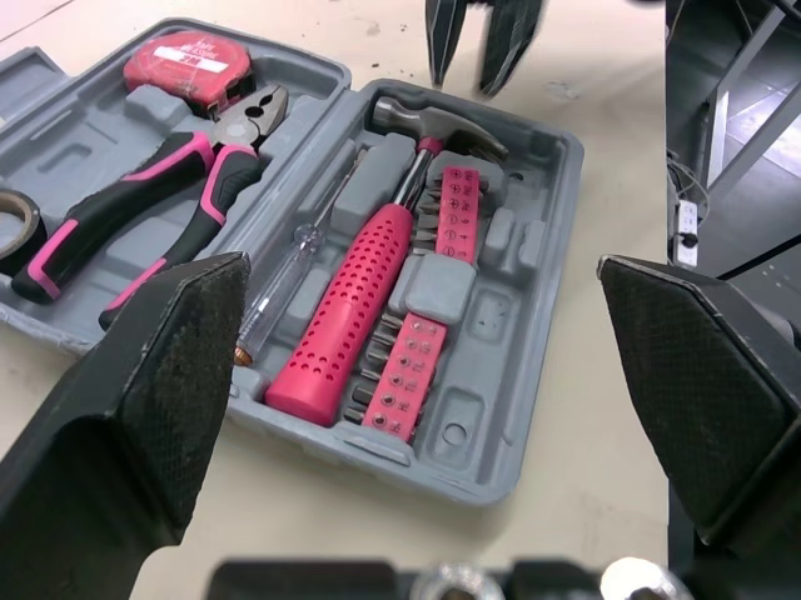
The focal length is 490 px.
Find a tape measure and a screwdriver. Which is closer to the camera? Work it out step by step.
Tape measure: at (202, 68), depth ≈ 24.4 cm
Screwdriver: at (263, 315), depth ≈ 18.3 cm
Depths: 18.3 < 24.4
Answer: screwdriver
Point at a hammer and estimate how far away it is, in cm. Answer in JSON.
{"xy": [307, 388], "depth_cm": 15.8}
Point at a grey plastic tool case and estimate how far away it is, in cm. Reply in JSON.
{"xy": [73, 134], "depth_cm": 23.2}
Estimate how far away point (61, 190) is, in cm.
21.2
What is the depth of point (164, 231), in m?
0.203
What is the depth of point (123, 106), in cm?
24.7
